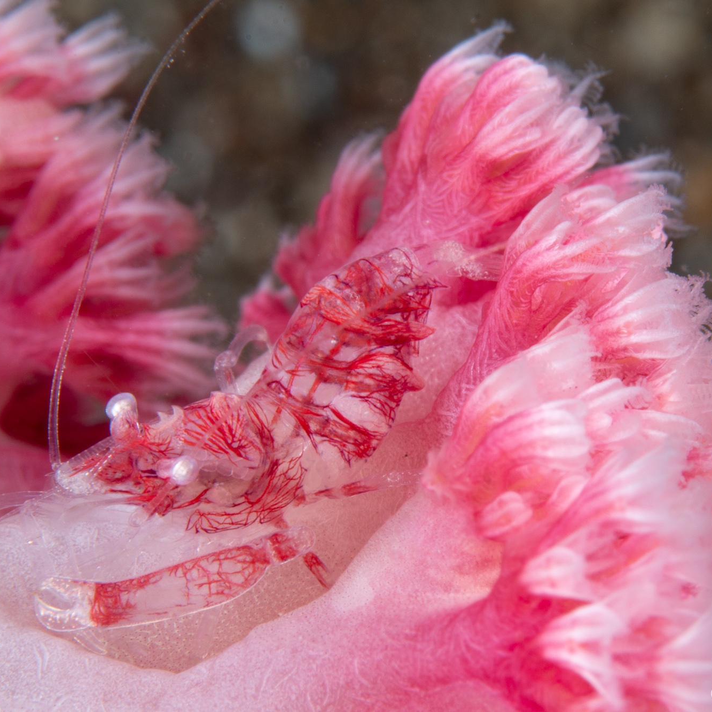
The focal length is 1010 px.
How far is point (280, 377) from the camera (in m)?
0.032
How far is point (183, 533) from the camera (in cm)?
3.2
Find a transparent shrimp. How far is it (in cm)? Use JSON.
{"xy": [262, 432], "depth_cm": 3.1}
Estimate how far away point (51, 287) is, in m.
0.042
